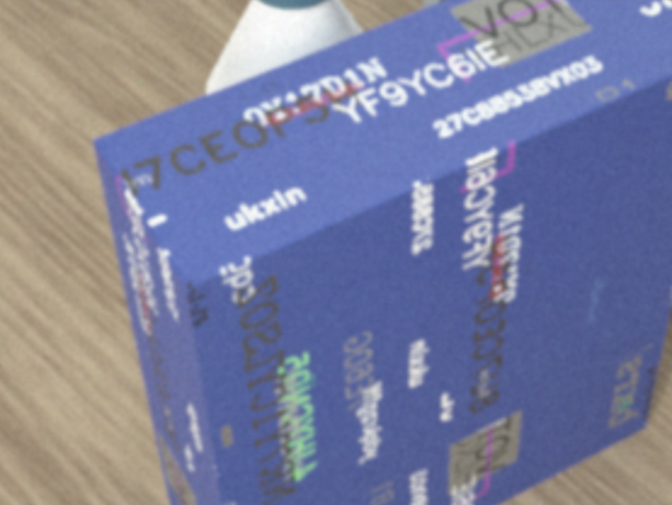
Seen from the camera, which is farther off, the spot at pixel (369, 3) or the spot at pixel (639, 411)? Answer: the spot at pixel (369, 3)
Seen from the camera, which is farther off, the spot at pixel (631, 489) or the spot at pixel (602, 263)? Answer: the spot at pixel (631, 489)
Seen from the camera, which is farther off, the spot at pixel (175, 180) or the spot at pixel (607, 348)? Answer: the spot at pixel (607, 348)
Find the depth of the spot at pixel (207, 472). Measure in cm. Answer: 50.1 cm
Based on this photo, what's the distance between the spot at pixel (369, 3) and the spot at pixel (175, 180) in cm? Answer: 36.7 cm
